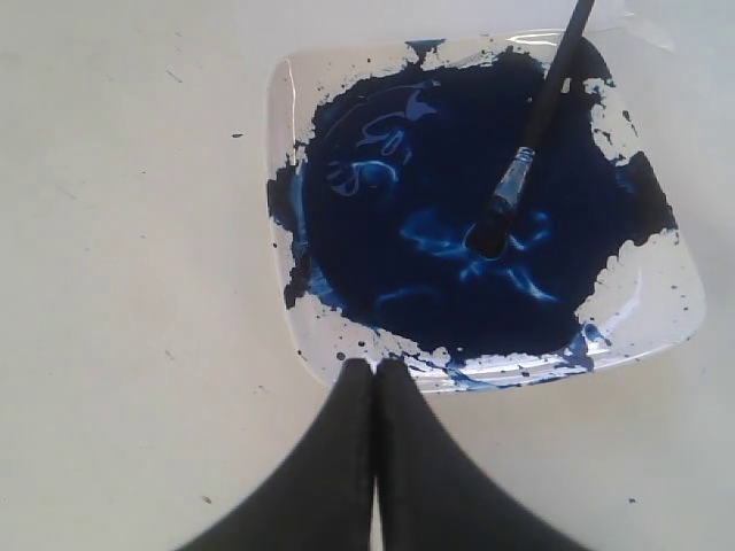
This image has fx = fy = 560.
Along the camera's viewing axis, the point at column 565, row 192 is 36 centimetres out.
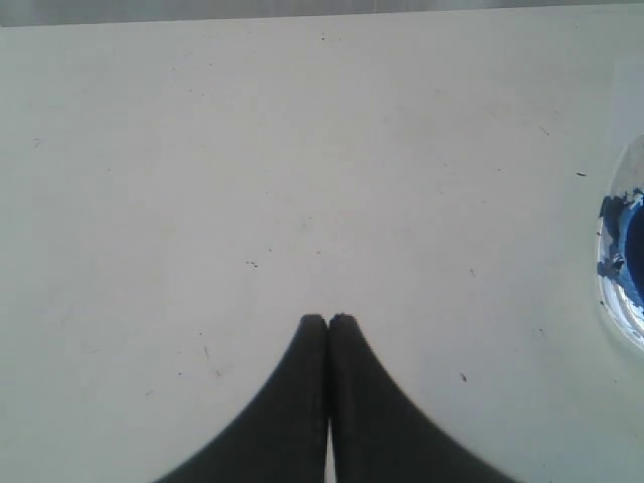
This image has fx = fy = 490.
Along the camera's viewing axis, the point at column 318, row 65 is 56 centimetres out.
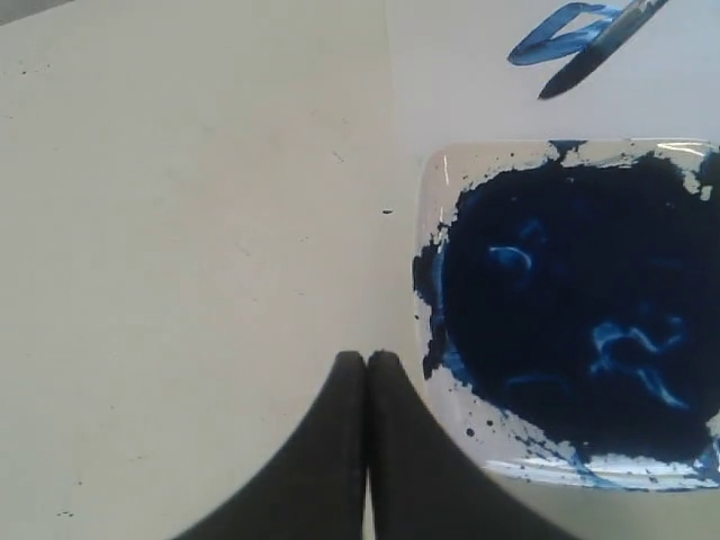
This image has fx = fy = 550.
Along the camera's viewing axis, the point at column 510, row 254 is 38 centimetres out.
